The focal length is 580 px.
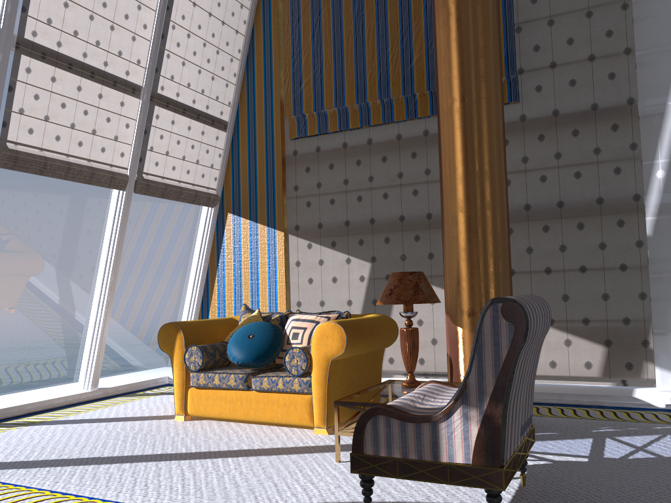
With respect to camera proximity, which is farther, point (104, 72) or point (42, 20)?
point (104, 72)

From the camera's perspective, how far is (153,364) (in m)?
30.7

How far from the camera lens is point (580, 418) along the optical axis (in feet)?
14.7

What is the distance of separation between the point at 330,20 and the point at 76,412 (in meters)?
4.90

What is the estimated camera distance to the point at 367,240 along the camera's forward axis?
6485mm

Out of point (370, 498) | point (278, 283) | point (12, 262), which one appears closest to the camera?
point (370, 498)

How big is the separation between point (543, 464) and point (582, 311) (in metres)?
2.50

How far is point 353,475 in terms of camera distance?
324 centimetres

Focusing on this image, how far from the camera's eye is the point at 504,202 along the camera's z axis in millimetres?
4240

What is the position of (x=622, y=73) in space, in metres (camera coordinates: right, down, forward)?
(2.57, -1.72, 5.43)

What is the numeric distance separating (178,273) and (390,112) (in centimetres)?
2706

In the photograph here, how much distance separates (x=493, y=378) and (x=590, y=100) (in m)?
4.16

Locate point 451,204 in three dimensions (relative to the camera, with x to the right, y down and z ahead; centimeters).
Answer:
(76, -39, 425)

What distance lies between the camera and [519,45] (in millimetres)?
5848

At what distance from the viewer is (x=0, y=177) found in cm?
2529

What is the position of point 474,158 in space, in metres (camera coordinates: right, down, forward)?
(0.91, -0.72, 4.18)

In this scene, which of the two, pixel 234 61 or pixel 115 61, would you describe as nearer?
pixel 115 61

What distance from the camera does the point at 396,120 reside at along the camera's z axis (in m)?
6.33

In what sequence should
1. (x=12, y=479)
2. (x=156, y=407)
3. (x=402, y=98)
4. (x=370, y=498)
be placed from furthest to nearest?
(x=402, y=98)
(x=156, y=407)
(x=12, y=479)
(x=370, y=498)

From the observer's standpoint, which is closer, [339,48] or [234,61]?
[339,48]

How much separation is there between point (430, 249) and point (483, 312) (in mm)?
3838

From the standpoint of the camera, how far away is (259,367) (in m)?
4.65

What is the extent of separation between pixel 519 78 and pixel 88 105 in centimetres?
419
